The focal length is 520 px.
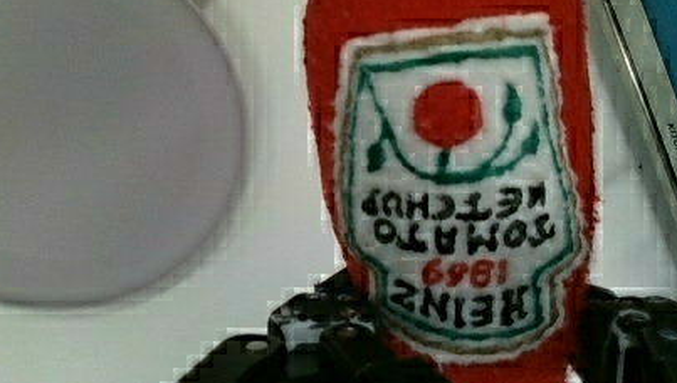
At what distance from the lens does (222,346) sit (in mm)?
106

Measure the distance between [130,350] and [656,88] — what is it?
40.9 cm

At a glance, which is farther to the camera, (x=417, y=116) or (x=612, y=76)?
(x=612, y=76)

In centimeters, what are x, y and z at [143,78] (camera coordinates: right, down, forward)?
(-12.9, -7.5, 34.7)

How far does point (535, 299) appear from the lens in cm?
12.2

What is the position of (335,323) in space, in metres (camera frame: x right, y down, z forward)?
(-0.001, 0.029, 0.114)

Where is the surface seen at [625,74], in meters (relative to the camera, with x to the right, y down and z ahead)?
(0.202, -0.082, 0.361)

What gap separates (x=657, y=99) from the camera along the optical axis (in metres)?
0.349

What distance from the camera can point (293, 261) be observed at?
14.34 inches

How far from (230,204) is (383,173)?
10.53 inches

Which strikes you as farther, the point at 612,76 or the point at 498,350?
the point at 612,76

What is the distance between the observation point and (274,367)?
0.099 metres

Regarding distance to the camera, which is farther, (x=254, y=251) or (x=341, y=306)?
(x=254, y=251)

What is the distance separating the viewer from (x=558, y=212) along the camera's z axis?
0.117 metres

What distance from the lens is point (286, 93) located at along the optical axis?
14.49 inches

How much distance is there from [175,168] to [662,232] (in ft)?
1.102

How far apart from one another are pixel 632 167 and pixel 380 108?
0.312 metres

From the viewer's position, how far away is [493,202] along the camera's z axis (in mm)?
113

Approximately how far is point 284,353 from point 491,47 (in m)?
0.077

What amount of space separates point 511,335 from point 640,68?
0.308 meters

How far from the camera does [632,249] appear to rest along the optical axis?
35.2 centimetres
